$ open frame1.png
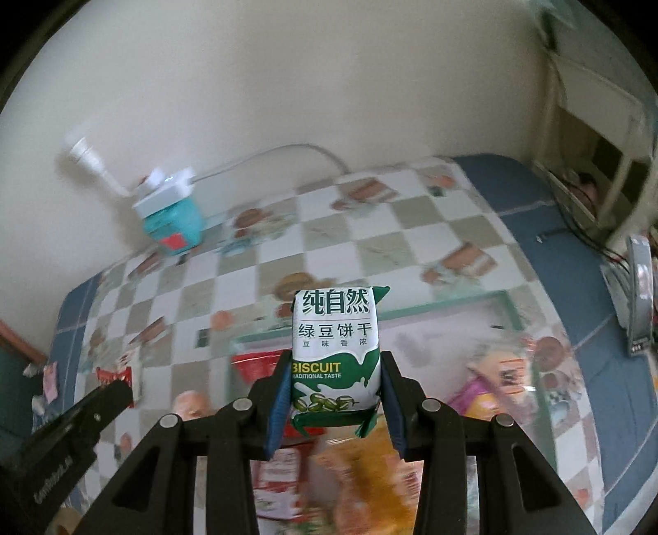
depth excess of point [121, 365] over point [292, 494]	112 millimeters
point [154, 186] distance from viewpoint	288 millimeters
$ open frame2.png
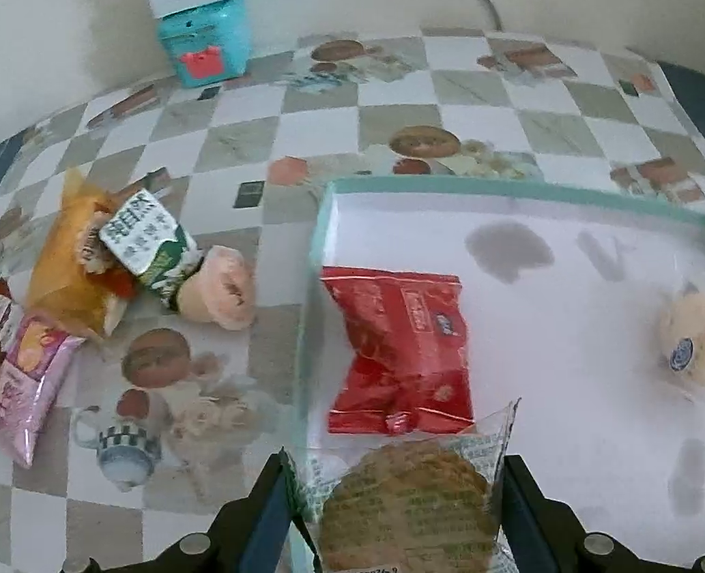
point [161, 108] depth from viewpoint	381 millimeters
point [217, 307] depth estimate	218 millimeters
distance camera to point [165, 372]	237 millimeters
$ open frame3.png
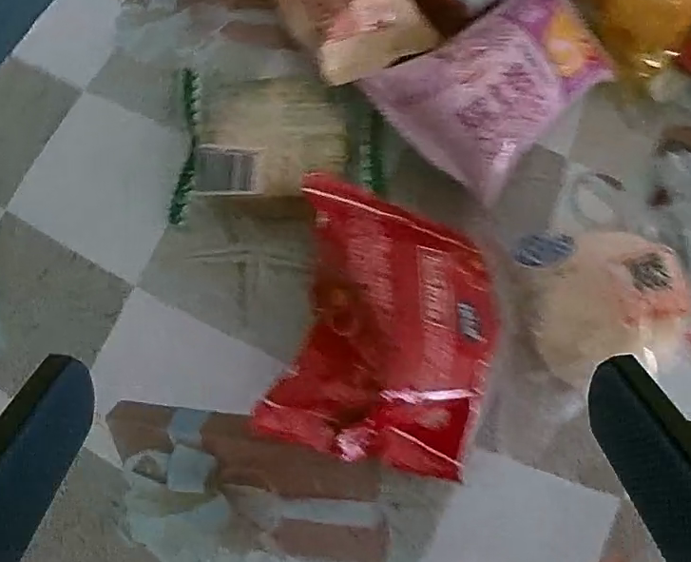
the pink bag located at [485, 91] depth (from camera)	248 millimeters
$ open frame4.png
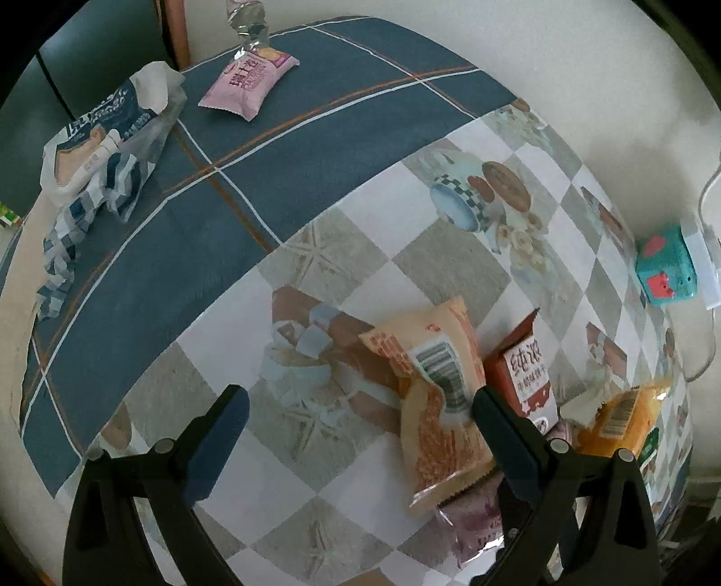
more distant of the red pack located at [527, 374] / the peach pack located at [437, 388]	the red pack
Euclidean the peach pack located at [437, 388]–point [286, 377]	75 millimeters
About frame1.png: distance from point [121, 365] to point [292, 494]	303 millimeters
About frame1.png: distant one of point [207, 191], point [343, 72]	point [207, 191]
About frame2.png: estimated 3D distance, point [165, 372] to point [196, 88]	311 millimeters
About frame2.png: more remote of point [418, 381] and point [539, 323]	point [539, 323]
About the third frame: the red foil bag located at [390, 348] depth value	220 millimeters
